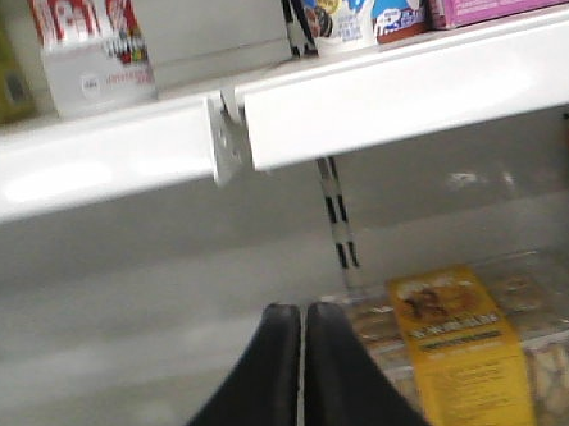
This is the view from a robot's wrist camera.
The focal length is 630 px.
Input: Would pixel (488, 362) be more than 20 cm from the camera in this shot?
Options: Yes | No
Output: Yes
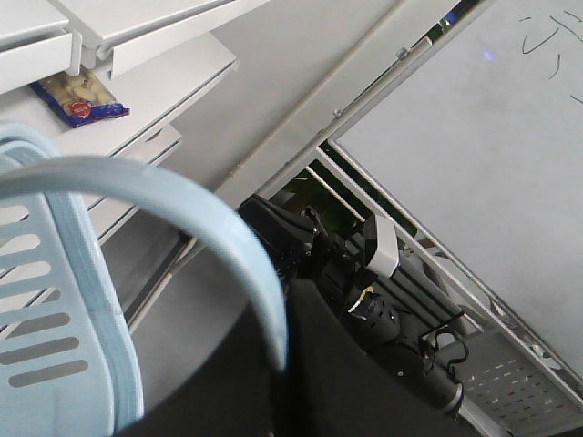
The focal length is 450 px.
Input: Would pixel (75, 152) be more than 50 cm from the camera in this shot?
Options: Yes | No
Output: Yes
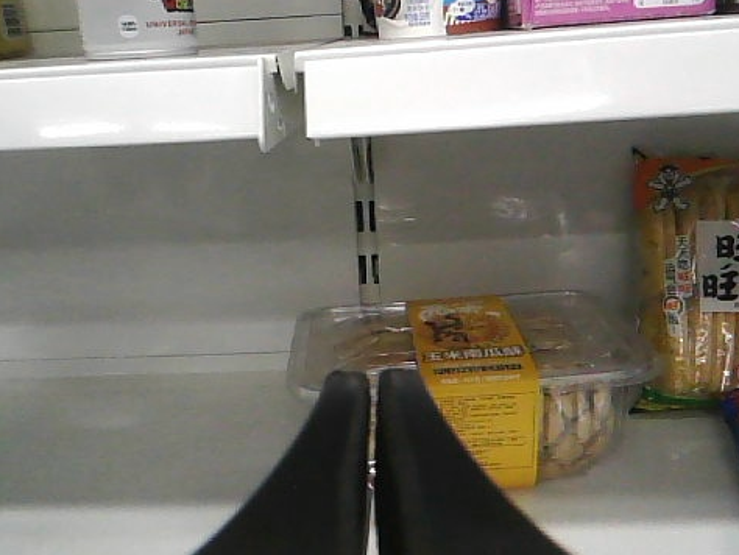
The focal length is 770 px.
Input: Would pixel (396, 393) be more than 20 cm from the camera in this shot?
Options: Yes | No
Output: No
